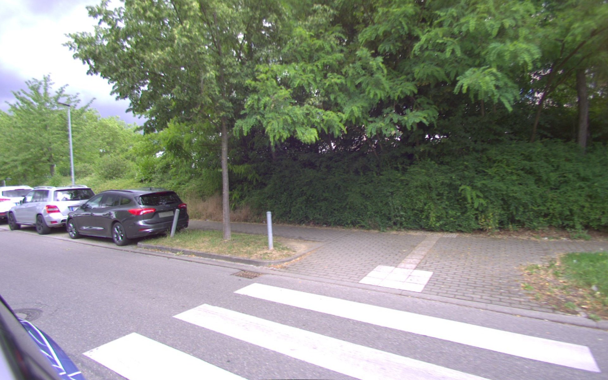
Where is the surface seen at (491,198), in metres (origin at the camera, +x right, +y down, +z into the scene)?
(4.49, 0.21, 7.37)

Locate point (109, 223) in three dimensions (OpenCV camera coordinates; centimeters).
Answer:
(-511, 90, 853)

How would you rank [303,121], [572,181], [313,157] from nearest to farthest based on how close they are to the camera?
[303,121]
[572,181]
[313,157]

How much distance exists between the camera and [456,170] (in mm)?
7934

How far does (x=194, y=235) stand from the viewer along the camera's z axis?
27.4ft

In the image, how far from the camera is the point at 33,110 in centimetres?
2252

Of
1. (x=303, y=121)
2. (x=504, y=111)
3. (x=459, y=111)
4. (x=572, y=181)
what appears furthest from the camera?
(x=504, y=111)

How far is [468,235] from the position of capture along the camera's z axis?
24.3 feet

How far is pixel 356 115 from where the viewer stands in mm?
6777

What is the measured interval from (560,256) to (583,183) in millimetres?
2412

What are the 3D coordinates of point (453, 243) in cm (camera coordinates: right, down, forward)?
(322, 111, 661)

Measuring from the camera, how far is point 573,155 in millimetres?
7346

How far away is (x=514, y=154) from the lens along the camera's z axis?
758 cm

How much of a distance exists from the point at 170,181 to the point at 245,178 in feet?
19.0

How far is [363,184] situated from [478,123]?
3532 millimetres

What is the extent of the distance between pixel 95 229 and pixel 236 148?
19.3 ft

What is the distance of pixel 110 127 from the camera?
5586 centimetres

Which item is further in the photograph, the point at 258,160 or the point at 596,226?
the point at 258,160

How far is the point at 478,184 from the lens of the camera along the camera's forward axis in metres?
7.57

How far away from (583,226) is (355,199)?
5.00 metres

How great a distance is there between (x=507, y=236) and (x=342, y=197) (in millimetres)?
4218

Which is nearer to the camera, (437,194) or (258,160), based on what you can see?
(437,194)

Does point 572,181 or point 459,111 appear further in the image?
point 459,111
